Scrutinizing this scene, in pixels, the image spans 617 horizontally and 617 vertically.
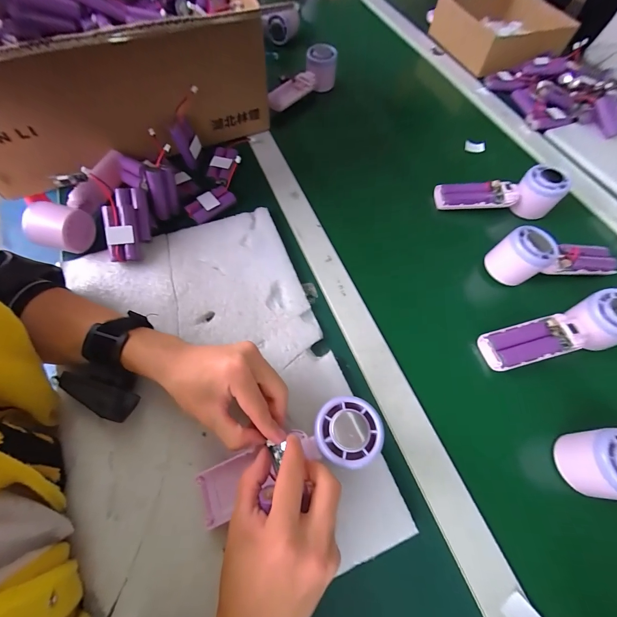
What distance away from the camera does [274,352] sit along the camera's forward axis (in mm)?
338

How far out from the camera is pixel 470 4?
0.679 metres

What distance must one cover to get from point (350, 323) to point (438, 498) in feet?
0.622

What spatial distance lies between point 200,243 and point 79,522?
307 mm

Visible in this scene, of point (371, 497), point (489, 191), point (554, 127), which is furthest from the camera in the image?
point (554, 127)

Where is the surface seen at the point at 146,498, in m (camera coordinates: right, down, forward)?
(-0.145, 0.169, 0.275)

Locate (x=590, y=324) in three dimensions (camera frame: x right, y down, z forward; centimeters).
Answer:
(30.5, 1.7, 35.2)

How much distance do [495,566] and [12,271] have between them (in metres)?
0.508

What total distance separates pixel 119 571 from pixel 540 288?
0.549 metres

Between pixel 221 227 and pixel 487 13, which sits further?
pixel 487 13

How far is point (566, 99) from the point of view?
599 mm

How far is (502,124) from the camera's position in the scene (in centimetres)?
57.9

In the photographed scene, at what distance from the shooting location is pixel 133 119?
0.429 metres

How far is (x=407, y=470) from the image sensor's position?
30.6 cm

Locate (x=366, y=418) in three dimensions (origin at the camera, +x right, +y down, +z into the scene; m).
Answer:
(0.048, 0.092, 0.265)

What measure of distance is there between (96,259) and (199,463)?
28.1 centimetres

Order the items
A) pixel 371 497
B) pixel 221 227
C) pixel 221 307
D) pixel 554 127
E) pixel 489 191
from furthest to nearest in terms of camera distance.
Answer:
pixel 554 127 → pixel 489 191 → pixel 221 227 → pixel 221 307 → pixel 371 497

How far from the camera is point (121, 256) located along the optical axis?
36.4 centimetres

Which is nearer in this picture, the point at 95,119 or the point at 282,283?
the point at 282,283

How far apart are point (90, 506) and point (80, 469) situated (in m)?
0.034

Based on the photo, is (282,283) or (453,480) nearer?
(453,480)

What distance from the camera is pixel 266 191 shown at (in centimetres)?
44.9

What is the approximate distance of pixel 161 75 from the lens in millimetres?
402
